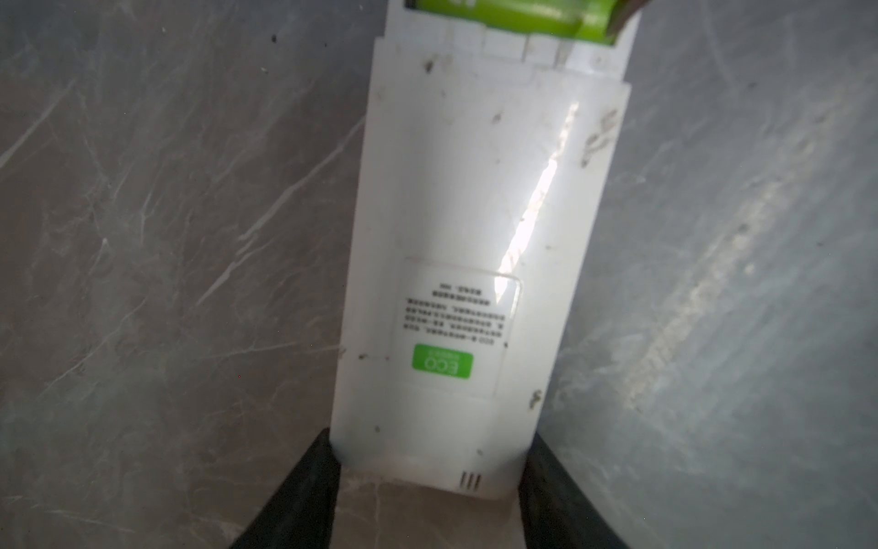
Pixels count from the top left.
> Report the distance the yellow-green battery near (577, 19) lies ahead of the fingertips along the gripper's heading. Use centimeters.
1.6
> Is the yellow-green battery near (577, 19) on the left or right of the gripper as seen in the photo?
right
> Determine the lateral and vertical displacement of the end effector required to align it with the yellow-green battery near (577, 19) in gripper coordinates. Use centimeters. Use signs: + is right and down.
[3.2, -10.2]
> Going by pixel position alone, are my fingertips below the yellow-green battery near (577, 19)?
yes
